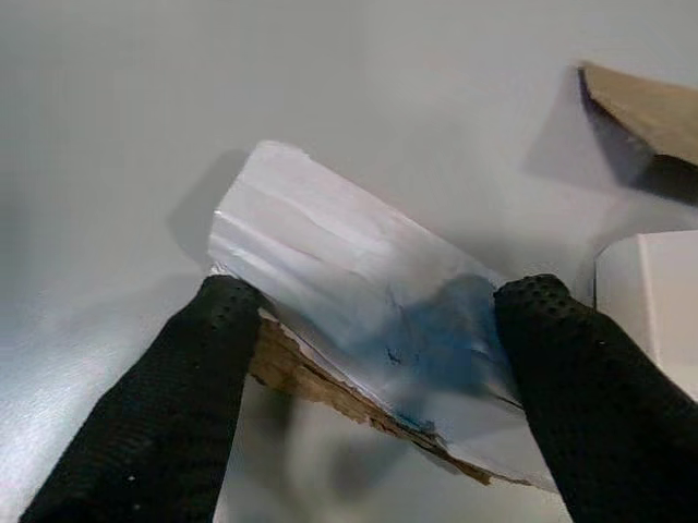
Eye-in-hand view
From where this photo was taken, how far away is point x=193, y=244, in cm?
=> 9.4 cm.
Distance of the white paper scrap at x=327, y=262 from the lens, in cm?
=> 9.4 cm.
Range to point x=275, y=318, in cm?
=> 9.7 cm.
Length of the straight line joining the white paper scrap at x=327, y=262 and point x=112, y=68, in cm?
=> 6.9 cm.
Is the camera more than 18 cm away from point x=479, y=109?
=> Nope.
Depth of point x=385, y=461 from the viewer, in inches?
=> 3.6 in.
